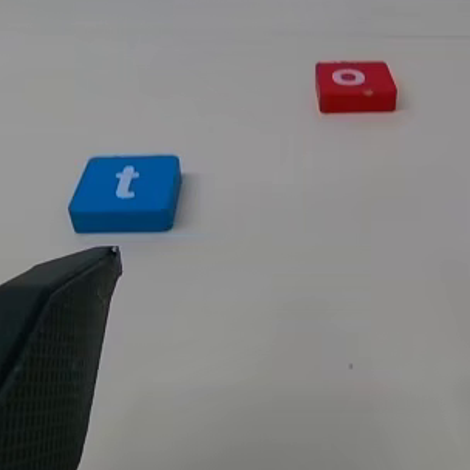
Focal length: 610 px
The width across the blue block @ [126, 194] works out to 3.1 cm.
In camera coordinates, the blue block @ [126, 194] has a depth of 18.4 cm.
